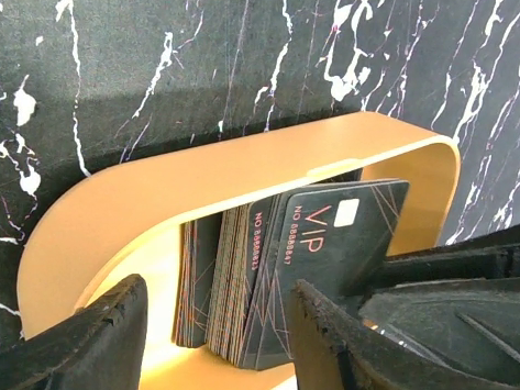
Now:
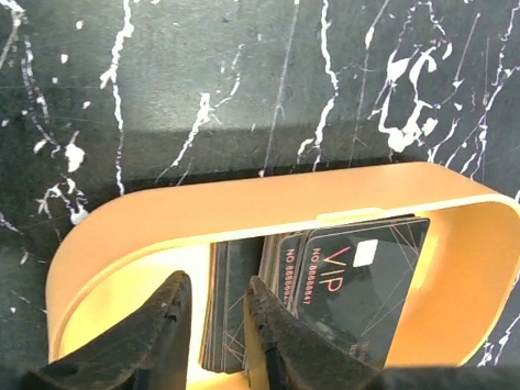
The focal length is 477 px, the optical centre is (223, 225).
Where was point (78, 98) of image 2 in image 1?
[29, 31]
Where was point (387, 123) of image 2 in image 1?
[331, 71]
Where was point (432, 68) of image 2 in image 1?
[369, 16]
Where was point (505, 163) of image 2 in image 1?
[417, 111]
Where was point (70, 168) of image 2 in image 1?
[20, 121]
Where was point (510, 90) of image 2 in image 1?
[425, 41]
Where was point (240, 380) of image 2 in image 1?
[204, 355]
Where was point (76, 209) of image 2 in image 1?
[26, 171]
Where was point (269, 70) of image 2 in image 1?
[232, 9]
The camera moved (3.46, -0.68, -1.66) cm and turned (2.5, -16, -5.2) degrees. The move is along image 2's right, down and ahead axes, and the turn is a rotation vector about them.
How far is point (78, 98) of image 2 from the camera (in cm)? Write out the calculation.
Match in image 1: (29, 31)
Lens distortion: small
With the camera's turn undone = (29, 31) rotated by (-2.5, 16, 5.2) degrees = (189, 57)
Parallax in x = 189 - 78 = 111 px
Pixels from centre = 189 - 223 = -34 px
Depth = (focal length × move right - pixels from centre × move ahead) / parallax = (477 × 3.46 - (-34) × (-1.66)) / 111 = (1650.42 - 56.44) / 111 = 1593.98 / 111 = 14.4 cm
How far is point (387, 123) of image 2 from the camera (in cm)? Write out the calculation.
Match in image 1: (331, 71)
Lens distortion: small
With the camera's turn undone = (331, 71) rotated by (-2.5, 16, 5.2) degrees = (497, 95)
Parallax in x = 497 - 387 = 110 px
Pixels from centre = 497 - 223 = 274 px
Depth = (focal length × move right - pixels from centre × move ahead) / parallax = (477 × 3.46 - 274 × (-1.66)) / 110 = (1650.42 - (-454.84)) / 110 = 2105.26 / 110 = 19.1 cm
